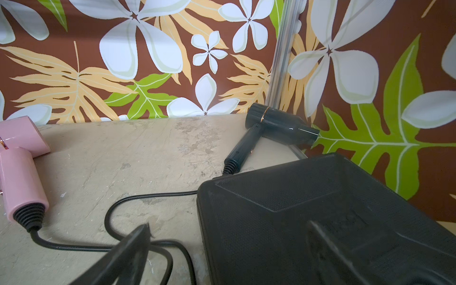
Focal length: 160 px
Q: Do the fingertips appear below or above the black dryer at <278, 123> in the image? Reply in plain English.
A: The fingertips appear below the black dryer at <278, 123> in the image.
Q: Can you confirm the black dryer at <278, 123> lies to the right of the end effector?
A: Yep
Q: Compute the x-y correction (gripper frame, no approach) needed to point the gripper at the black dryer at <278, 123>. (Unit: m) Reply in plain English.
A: Aligning the claw with the black dryer at <278, 123> in the gripper's frame takes 0.111 meters to the right and 0.033 meters down.
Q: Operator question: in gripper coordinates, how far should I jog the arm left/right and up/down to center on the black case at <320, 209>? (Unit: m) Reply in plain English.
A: Aligning the claw with the black case at <320, 209> in the gripper frame takes 0.098 meters to the right and 0.046 meters down.
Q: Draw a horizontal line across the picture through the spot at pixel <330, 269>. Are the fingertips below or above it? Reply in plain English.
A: The fingertips appear above the spot at pixel <330, 269> in the picture.
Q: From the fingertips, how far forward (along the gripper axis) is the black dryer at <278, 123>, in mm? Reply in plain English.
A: Along where the gripper points, the separation between its tips and the black dryer at <278, 123> is 268 millimeters.
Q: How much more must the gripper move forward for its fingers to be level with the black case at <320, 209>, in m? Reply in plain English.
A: The black case at <320, 209> lies ahead of the gripper tips, along the gripper axis, by 0.059 meters.
